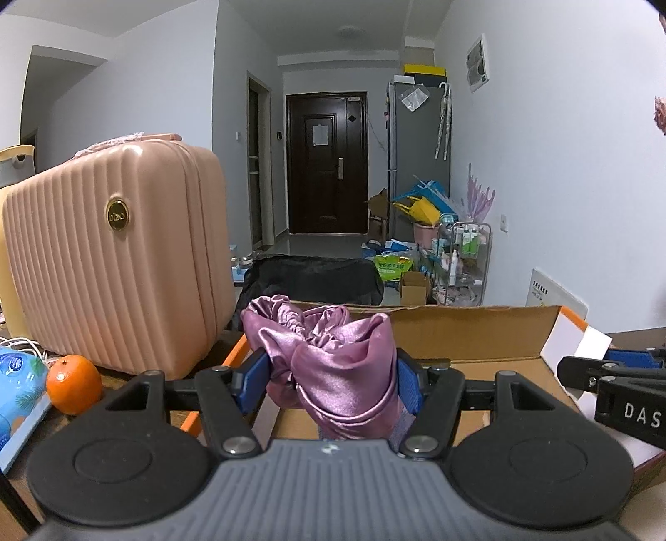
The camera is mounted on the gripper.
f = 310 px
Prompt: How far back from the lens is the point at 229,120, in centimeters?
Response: 248.1

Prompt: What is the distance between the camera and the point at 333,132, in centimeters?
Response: 415.1

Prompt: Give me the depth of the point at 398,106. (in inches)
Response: 94.3

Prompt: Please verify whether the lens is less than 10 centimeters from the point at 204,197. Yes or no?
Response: No

